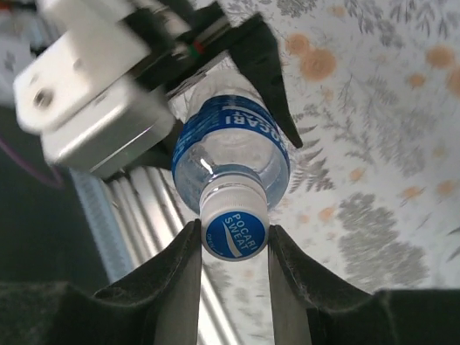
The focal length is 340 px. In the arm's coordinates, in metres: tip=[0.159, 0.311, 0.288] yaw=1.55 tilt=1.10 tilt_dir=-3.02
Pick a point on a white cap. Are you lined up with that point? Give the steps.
White cap: pixel (234, 209)
Spot straight below the gripper: (236, 229)
Error right in the image ≈ 0.004 m
Error up in the image ≈ 0.007 m
Image right, in the arm's axes = (cos(yaw), sin(yaw)) = (cos(1.55), sin(1.55)) = (0.021, 1.000)
Image up, in the arm's axes = (-sin(yaw), cos(yaw)) = (-1.000, 0.021)
Move = error right * image right + error up * image up = 0.004 * (0.021, 1.000) + 0.007 * (-1.000, 0.021) = (-0.007, 0.004) m
Goal = tip + move = (0.159, 0.311) + (-0.007, 0.004) = (0.152, 0.315) m
Length of the move = sqrt((-0.007)^2 + 0.004^2) = 0.008 m
Lined up (within 0.02 m)? 0.008 < 0.02, so yes
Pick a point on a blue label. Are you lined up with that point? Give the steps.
Blue label: pixel (236, 234)
Spot straight below the gripper: (236, 229)
Error right in the image ≈ 0.003 m
Error up in the image ≈ -0.003 m
Image right, in the arm's axes = (cos(yaw), sin(yaw)) = (cos(1.55), sin(1.55)) = (0.021, 1.000)
Image up, in the arm's axes = (-sin(yaw), cos(yaw)) = (-1.000, 0.021)
Move = error right * image right + error up * image up = 0.003 * (0.021, 1.000) + (-0.003) * (-1.000, 0.021) = (0.003, 0.003) m
Goal = tip + move = (0.159, 0.311) + (0.003, 0.003) = (0.162, 0.314) m
Length of the move = sqrt(0.003^2 + 0.003^2) = 0.004 m
Lined up (within 0.02 m)? 0.004 < 0.02, so yes
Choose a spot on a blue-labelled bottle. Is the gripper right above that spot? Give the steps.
Blue-labelled bottle: pixel (230, 169)
Spot straight below the gripper: (236, 229)
Error right in the image ≈ -0.004 m
Error up in the image ≈ 0.028 m
Image right, in the arm's axes = (cos(yaw), sin(yaw)) = (cos(1.55), sin(1.55)) = (0.021, 1.000)
Image up, in the arm's axes = (-sin(yaw), cos(yaw)) = (-1.000, 0.021)
Move = error right * image right + error up * image up = -0.004 * (0.021, 1.000) + 0.028 * (-1.000, 0.021) = (-0.028, -0.003) m
Goal = tip + move = (0.159, 0.311) + (-0.028, -0.003) = (0.131, 0.308) m
Length of the move = sqrt((-0.028)^2 + (-0.003)^2) = 0.028 m
Lined up (within 0.02 m)? 0.028 >= 0.02, so no
